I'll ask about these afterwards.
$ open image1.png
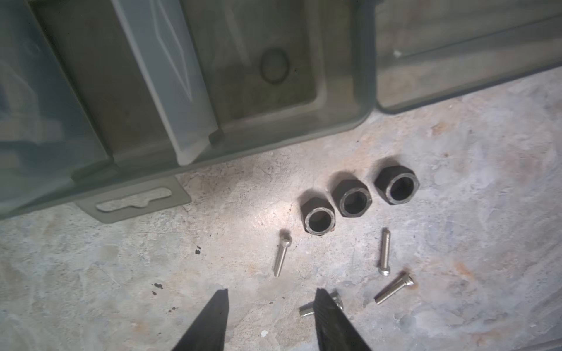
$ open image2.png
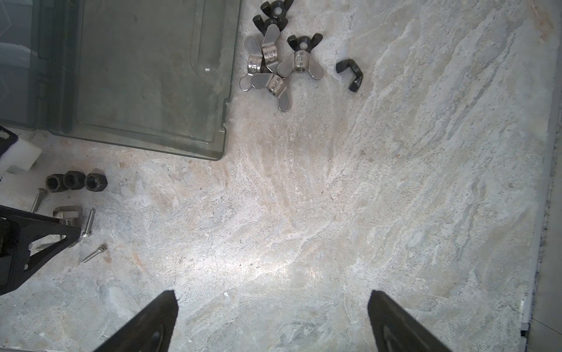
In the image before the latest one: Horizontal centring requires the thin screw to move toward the left.
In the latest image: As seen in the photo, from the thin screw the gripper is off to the right.
